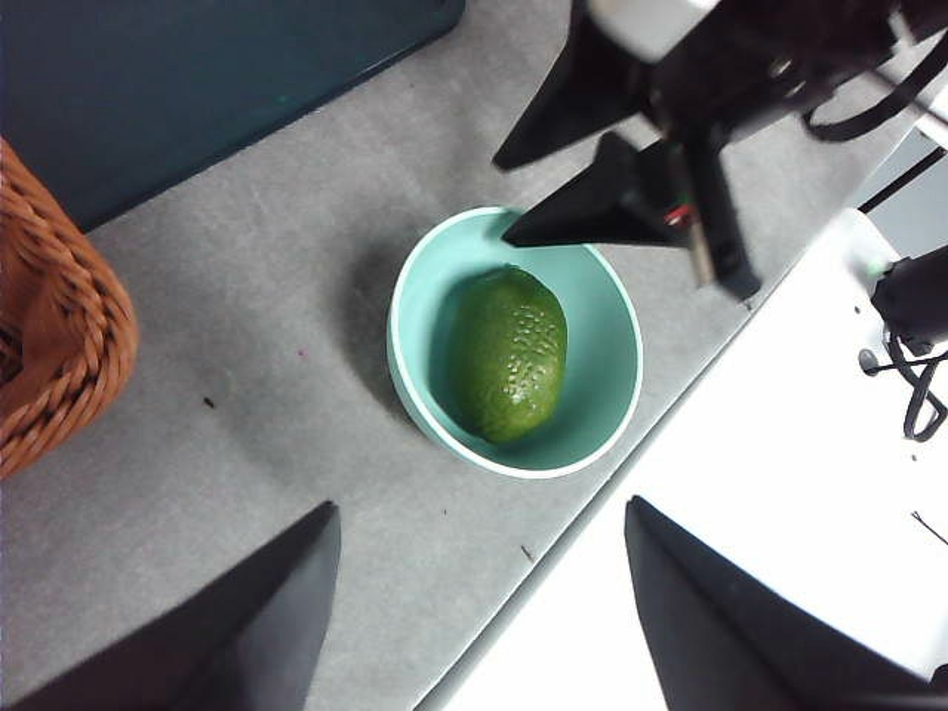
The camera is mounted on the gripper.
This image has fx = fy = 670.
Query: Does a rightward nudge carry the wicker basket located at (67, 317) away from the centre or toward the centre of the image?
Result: toward the centre
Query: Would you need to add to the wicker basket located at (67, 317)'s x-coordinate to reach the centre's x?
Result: yes
